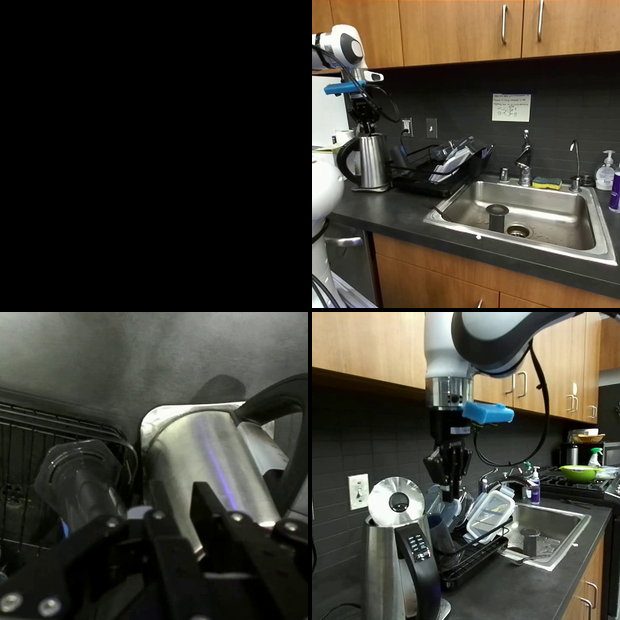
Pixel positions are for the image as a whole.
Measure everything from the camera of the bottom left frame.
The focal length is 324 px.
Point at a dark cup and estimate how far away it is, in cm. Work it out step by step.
Position in the image: (82, 474)
Endpoints: (41, 498), (120, 468)
Size in the image = √((120 - 41)² + (498 - 468)²) = 85 px
Physical size ≈ 9.8 cm
Distance from the camera = focal length · physical size / size in the image = 324 · 9.8 / 85 = 37.4 cm
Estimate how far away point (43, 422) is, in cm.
37.5
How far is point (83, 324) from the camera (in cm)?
37.8
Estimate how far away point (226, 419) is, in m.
0.36
